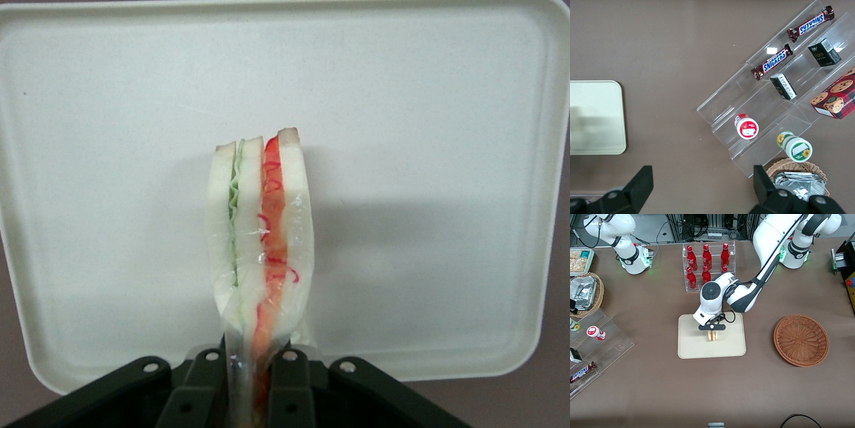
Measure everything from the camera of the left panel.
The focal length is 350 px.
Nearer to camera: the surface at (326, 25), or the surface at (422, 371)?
the surface at (326, 25)
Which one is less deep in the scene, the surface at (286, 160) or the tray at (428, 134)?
the surface at (286, 160)
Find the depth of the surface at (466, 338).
around 268 mm
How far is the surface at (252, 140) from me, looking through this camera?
around 180 mm
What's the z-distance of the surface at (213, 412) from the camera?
around 87 mm
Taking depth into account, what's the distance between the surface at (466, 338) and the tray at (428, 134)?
around 160 mm
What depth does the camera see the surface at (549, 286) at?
around 261 mm
